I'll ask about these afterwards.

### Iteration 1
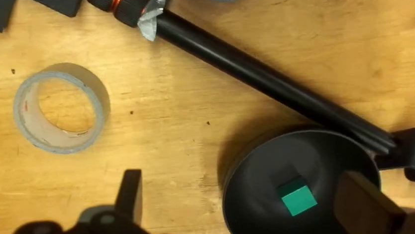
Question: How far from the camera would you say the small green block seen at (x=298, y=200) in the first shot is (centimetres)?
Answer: Approximately 45.0 cm.


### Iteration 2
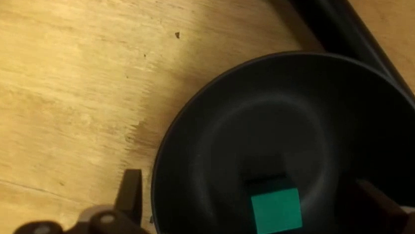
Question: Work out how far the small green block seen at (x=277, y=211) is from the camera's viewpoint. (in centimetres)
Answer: Approximately 25.8 cm.

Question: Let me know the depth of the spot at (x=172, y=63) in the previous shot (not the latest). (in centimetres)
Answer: Approximately 41.5 cm.


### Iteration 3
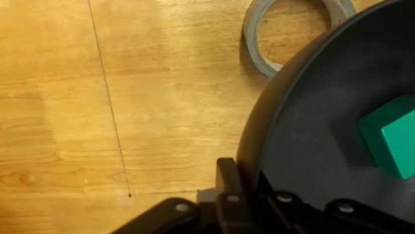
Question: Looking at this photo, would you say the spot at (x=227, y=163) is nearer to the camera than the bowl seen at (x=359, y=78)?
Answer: Yes.

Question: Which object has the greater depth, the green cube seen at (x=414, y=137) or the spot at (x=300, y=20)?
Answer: The spot at (x=300, y=20).

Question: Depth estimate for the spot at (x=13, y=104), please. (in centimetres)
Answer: Approximately 39.7 cm.

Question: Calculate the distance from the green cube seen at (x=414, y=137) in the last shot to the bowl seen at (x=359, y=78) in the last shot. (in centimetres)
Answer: Approximately 3.8 cm.


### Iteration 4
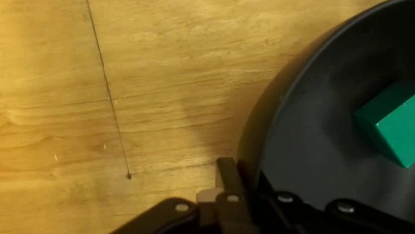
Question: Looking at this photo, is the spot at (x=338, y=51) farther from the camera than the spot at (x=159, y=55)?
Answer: No.

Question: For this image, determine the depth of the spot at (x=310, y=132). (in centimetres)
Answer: Approximately 20.7 cm.

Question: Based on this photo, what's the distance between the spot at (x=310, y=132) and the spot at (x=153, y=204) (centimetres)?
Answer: Approximately 13.6 cm.


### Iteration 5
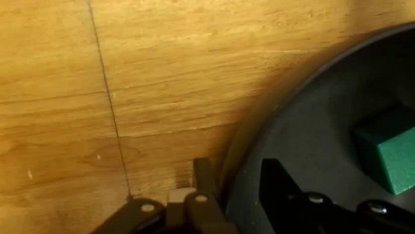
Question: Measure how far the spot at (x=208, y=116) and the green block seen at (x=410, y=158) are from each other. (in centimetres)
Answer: Approximately 10.0 cm.

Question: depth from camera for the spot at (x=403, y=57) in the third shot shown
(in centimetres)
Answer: Approximately 19.0 cm.

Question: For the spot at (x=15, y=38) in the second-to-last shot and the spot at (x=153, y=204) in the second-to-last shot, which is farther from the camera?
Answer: The spot at (x=153, y=204) in the second-to-last shot.

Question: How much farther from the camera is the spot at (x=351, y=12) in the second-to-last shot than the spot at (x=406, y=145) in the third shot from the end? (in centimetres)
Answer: 6.7 cm.

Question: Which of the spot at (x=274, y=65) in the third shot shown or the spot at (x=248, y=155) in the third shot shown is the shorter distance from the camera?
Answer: The spot at (x=248, y=155) in the third shot shown.

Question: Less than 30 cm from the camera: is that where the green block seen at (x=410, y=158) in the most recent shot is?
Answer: Yes.

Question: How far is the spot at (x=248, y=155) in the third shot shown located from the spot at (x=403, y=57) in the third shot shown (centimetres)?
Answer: Approximately 9.9 cm.

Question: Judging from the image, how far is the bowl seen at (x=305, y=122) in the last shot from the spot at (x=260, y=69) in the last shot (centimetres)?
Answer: Approximately 3.6 cm.

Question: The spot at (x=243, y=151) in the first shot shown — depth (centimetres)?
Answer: Approximately 42.0 cm.

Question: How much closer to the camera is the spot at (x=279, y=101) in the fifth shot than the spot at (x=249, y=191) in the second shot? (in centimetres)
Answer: 12.0 cm.

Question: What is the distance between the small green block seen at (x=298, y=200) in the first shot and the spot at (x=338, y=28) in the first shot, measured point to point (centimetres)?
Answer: Approximately 20.2 cm.

